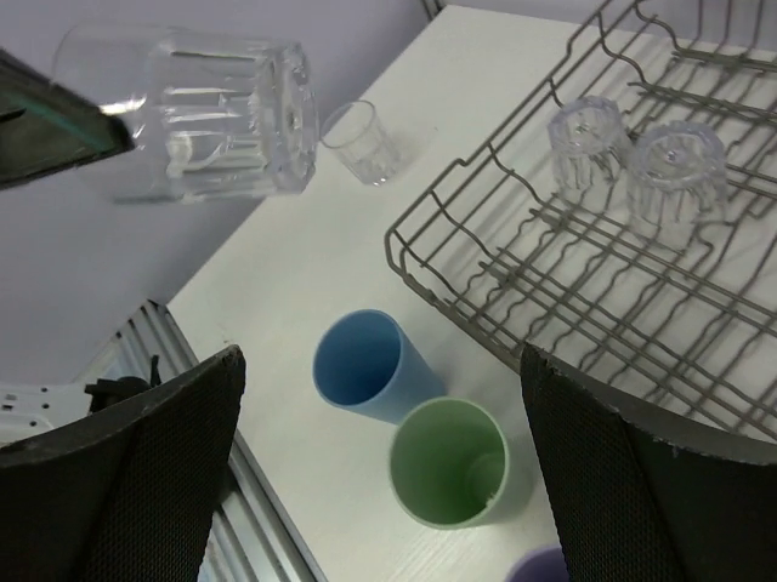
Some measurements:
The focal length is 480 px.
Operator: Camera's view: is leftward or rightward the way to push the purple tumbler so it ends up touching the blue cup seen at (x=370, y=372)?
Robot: leftward
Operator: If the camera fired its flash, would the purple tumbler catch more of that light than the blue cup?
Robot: yes
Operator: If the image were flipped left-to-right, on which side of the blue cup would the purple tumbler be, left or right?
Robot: left
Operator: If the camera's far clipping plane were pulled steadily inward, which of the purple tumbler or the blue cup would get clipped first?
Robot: the blue cup
